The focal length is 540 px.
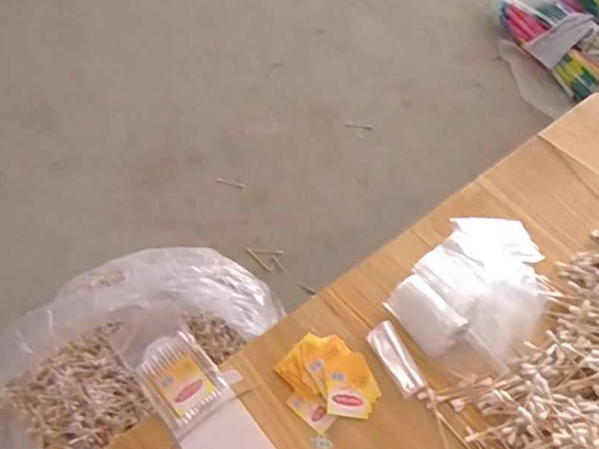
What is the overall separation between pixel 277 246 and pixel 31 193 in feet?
1.947

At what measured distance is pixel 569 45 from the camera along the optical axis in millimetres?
1448

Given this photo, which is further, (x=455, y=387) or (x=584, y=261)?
(x=584, y=261)

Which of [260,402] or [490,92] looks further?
[490,92]

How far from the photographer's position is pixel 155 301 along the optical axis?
862 millimetres

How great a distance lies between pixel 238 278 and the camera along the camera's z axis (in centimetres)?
95.2

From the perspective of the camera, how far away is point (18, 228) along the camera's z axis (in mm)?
1242

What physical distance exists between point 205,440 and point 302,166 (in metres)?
0.879

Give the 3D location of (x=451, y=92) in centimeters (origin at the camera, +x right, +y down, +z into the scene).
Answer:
(41.1, -35.7, 146.2)

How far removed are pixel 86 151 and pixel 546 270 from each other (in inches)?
45.22

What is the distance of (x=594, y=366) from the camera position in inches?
18.65

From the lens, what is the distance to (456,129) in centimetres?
134.9

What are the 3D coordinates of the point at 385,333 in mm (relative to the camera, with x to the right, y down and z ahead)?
(79, 100, 497)

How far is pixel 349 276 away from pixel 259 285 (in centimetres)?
44.7

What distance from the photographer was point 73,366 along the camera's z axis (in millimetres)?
860

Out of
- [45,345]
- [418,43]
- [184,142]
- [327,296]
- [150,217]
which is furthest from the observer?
[418,43]

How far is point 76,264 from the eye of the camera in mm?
1167

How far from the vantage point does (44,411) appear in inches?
32.53

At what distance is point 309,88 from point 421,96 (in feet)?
1.020

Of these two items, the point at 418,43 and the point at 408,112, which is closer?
the point at 408,112

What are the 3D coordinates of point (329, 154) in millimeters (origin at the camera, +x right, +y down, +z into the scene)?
(73, -169, 1307)

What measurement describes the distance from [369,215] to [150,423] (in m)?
0.813

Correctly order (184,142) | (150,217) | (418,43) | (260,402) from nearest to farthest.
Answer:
(260,402) < (150,217) < (184,142) < (418,43)
